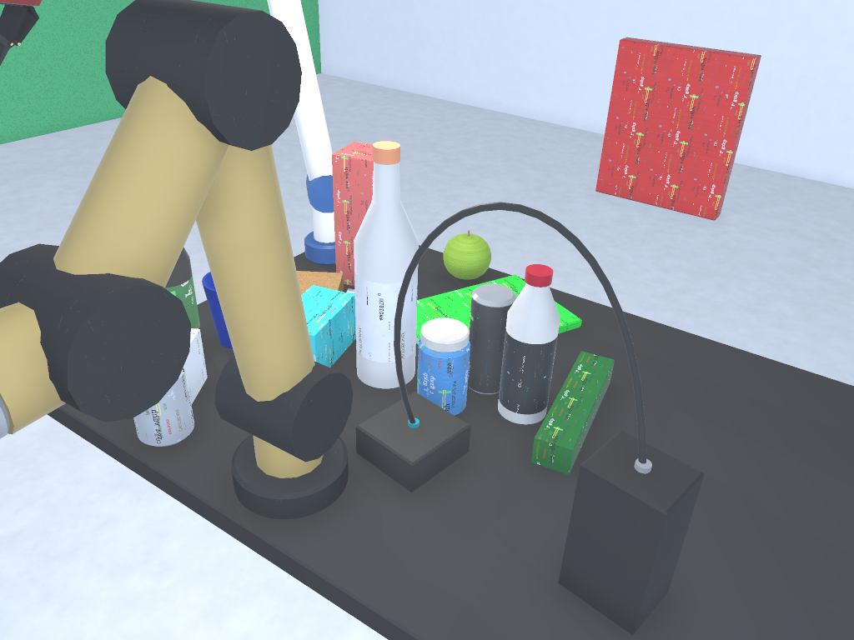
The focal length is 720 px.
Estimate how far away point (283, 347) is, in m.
0.627
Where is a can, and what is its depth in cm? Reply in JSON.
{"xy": [488, 336], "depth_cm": 85.2}
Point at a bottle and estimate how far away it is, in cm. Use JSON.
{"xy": [384, 277], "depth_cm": 82.4}
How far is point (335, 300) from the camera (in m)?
0.951
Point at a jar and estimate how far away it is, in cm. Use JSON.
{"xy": [444, 363], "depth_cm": 81.1}
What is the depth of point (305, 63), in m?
1.041
